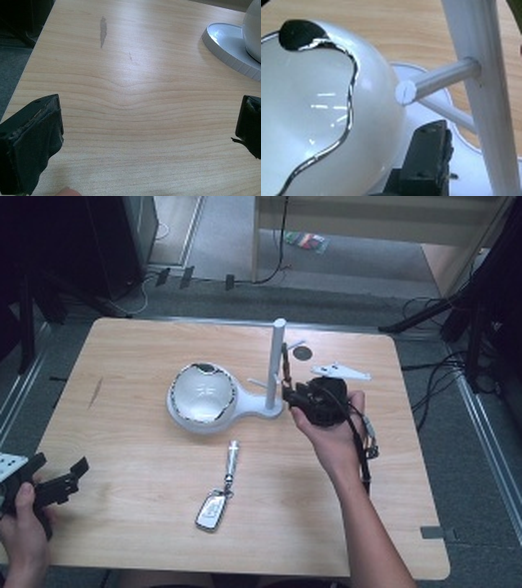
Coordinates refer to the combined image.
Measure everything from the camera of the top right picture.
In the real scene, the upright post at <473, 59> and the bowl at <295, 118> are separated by 206 millimeters, point to point.
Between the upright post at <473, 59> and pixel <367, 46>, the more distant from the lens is pixel <367, 46>.
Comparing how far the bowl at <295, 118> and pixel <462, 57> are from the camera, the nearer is pixel <462, 57>.
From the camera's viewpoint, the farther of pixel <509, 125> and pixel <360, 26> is pixel <360, 26>.
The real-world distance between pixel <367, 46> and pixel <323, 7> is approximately 305 millimeters.
